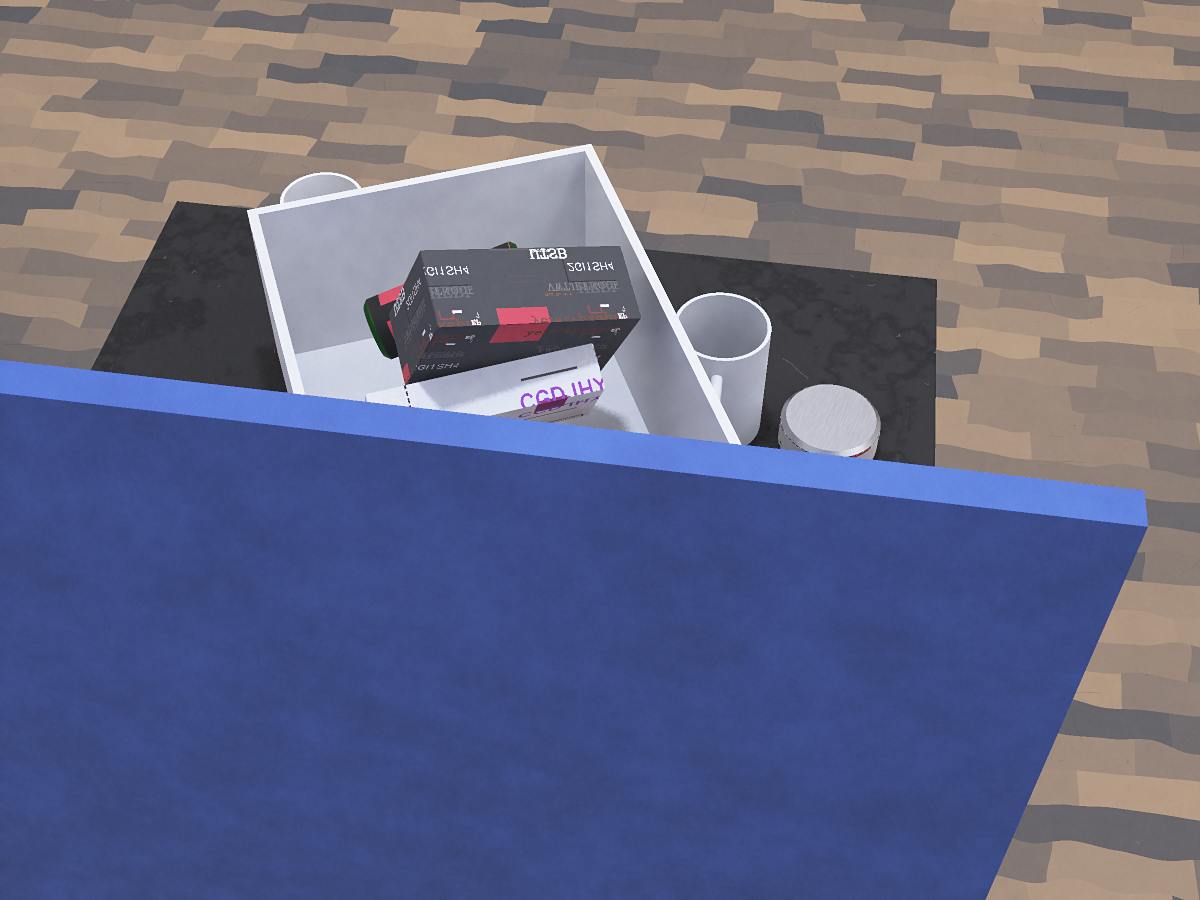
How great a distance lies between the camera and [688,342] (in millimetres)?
1188

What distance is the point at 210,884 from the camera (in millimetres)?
1077

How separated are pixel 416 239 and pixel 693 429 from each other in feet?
1.066

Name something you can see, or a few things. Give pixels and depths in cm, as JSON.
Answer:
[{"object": "box", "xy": [510, 307], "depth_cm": 114.9}]

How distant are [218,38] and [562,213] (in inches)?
67.61

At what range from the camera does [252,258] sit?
1.502 metres

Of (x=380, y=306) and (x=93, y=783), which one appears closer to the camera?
(x=93, y=783)

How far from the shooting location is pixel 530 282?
45.89 inches

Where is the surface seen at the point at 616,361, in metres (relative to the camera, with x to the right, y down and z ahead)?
(0.015, -0.080, 1.408)

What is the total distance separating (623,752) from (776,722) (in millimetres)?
95

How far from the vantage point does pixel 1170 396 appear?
227.9 cm

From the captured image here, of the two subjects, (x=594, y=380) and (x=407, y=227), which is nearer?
(x=594, y=380)

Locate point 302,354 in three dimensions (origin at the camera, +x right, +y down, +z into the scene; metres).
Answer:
(-0.271, -0.087, 1.412)

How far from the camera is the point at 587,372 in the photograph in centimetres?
120.3

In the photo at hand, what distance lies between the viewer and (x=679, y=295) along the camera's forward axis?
1470mm

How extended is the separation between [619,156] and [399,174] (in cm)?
37.4

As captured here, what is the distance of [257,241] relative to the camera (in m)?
1.263

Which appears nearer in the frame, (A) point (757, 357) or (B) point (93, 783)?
(B) point (93, 783)
